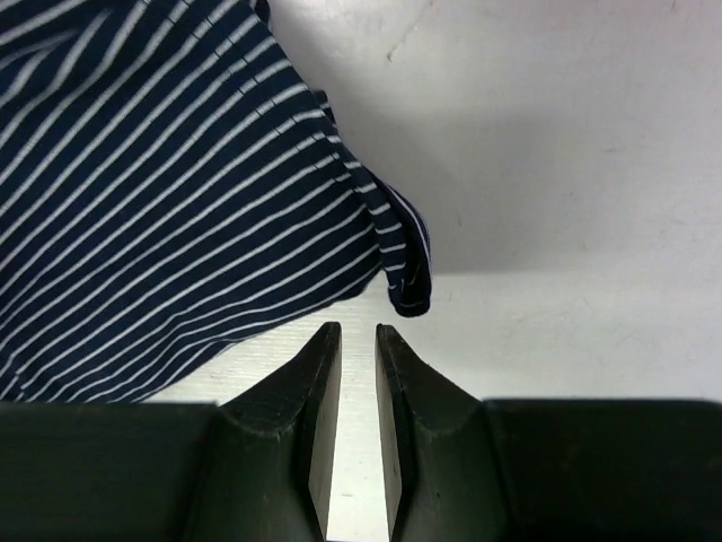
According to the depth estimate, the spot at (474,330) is 0.181 m from the camera.
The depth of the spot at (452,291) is 0.171 m.
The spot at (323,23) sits 0.125 m from the camera.
